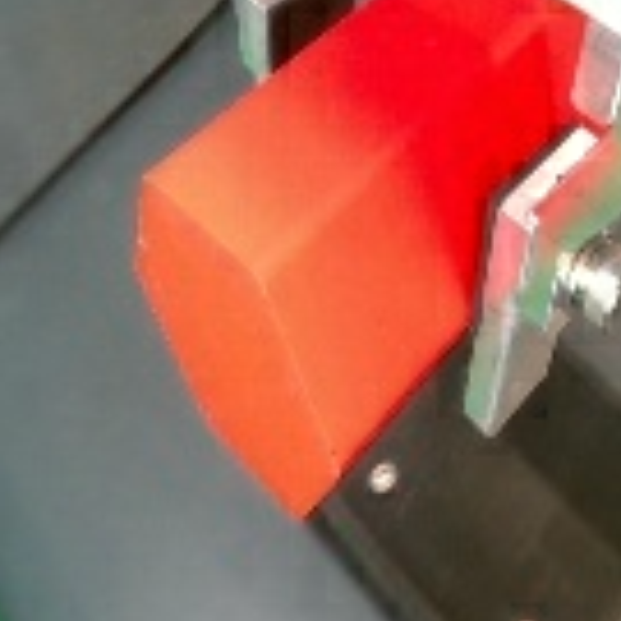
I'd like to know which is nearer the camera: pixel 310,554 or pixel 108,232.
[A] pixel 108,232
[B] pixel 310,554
B
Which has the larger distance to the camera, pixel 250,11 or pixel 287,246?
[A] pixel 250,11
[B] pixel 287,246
A
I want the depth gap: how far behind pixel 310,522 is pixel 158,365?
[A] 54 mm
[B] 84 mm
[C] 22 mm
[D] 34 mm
A
